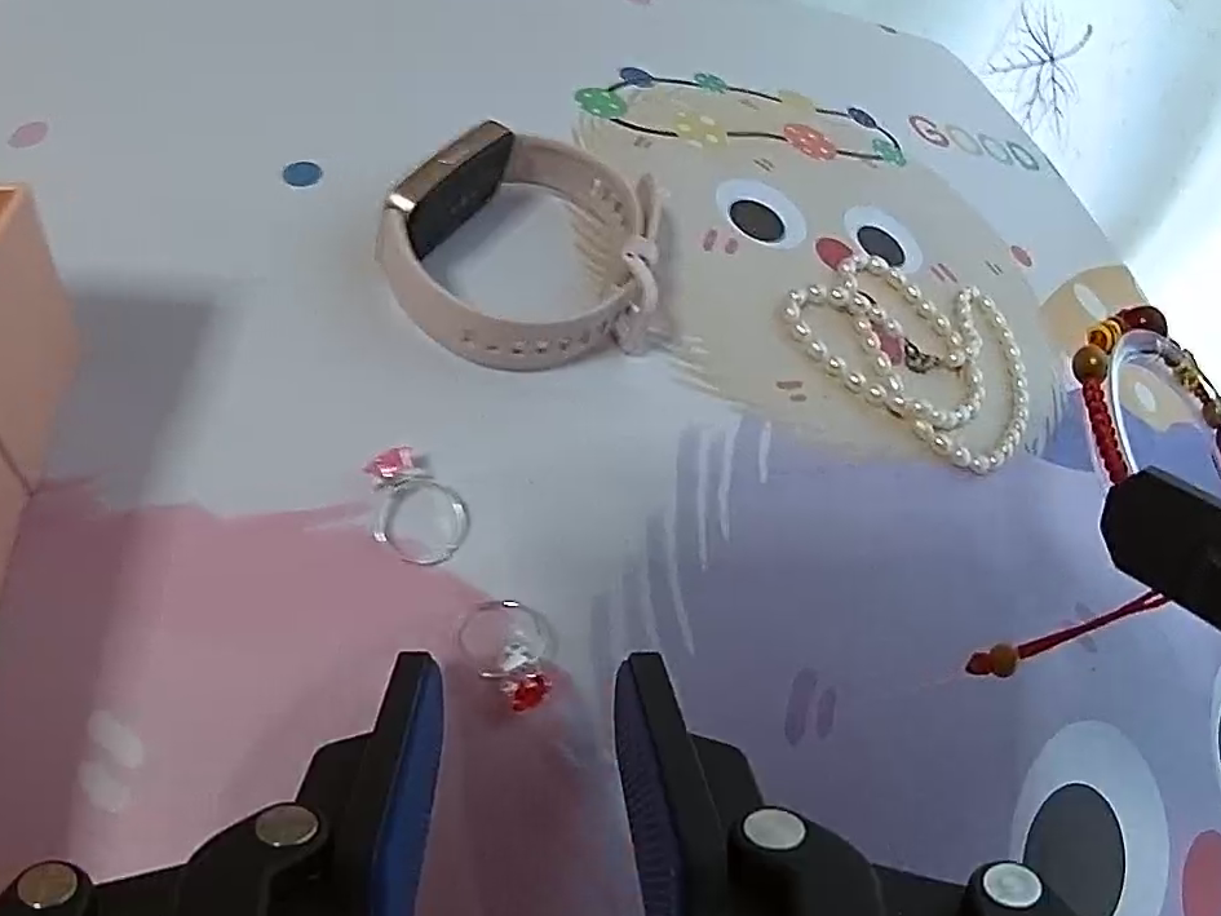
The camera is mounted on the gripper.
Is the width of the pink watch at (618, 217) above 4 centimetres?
Yes.
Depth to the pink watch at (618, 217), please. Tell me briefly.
The distance between the lens and the pink watch at (618, 217) is 0.19 metres.
